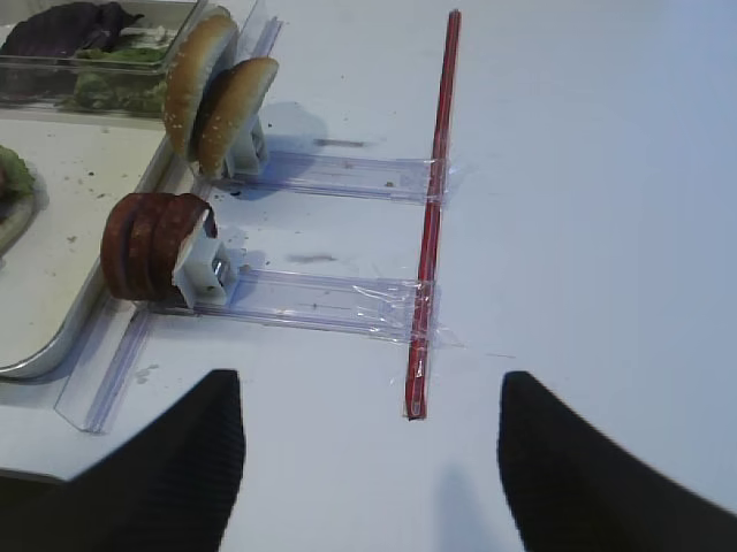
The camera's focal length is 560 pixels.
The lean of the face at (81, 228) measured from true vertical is 90°.
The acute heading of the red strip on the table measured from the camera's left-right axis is 82°.
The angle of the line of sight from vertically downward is 35°.
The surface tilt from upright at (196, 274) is 1°.
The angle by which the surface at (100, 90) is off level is 44°.
